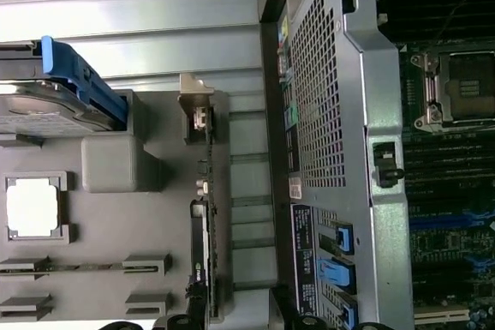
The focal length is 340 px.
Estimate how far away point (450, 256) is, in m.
0.299
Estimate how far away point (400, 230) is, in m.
0.147
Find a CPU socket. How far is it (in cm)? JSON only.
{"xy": [459, 78], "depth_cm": 29.1}
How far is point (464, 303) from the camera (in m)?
0.300
